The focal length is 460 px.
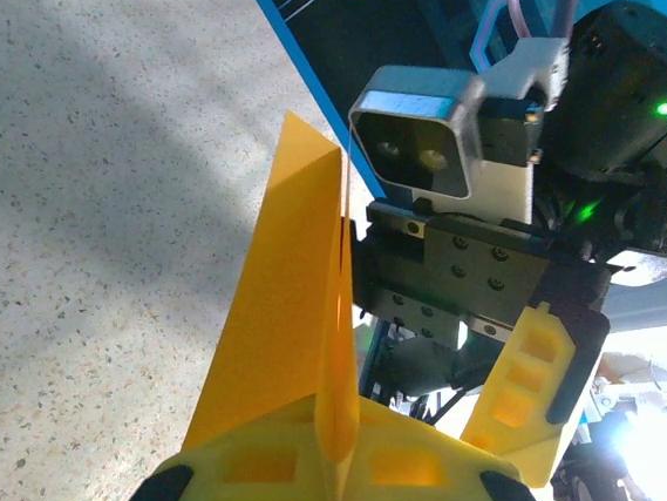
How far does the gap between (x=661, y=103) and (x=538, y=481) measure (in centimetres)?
15.2

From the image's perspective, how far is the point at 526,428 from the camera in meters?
0.135

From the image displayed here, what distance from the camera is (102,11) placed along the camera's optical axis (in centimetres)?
34.6

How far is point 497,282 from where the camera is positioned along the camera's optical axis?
188 mm

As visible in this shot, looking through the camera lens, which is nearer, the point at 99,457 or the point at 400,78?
the point at 400,78

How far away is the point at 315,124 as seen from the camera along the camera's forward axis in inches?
23.86

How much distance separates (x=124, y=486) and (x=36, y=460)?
47 mm

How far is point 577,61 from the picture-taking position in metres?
0.194

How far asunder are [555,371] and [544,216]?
0.099 metres

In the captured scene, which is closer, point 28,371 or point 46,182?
point 28,371

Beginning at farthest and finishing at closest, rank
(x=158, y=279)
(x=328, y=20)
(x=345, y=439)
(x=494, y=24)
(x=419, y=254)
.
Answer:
(x=328, y=20) → (x=494, y=24) → (x=158, y=279) → (x=419, y=254) → (x=345, y=439)

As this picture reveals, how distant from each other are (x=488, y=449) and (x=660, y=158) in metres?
0.172

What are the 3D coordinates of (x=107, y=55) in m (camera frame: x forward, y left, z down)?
(0.333, 0.167, -0.144)

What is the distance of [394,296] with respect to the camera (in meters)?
0.222

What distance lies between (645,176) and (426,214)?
0.117 m

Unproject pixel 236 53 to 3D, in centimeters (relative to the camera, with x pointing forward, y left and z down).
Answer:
(49.7, 10.6, -21.5)

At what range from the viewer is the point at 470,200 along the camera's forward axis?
0.184m

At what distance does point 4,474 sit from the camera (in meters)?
0.190

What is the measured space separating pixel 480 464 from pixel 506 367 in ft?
0.293

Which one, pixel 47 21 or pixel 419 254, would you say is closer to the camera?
pixel 419 254

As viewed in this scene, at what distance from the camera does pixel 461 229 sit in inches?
7.20

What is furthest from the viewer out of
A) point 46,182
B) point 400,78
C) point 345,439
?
point 46,182

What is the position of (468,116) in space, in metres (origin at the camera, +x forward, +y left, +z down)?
(0.139, -0.041, -0.041)
